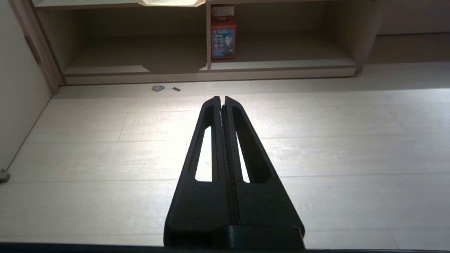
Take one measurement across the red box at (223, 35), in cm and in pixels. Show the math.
Real size ≈ 22.1 cm
Endpoints: (223, 16), (223, 59)
Size in pixels = 59 − 16 = 43 px
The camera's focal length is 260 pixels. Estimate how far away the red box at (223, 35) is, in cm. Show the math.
Depth = focal length × real size / size in pixels = 260 × 22.1 / 43 = 133.6 cm
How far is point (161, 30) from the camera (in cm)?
167.2
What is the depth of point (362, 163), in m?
0.932
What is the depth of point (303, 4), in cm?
157.0
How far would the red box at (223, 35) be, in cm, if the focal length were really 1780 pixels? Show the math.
Depth = focal length × real size / size in pixels = 1780 × 22.1 / 43 = 914.8 cm
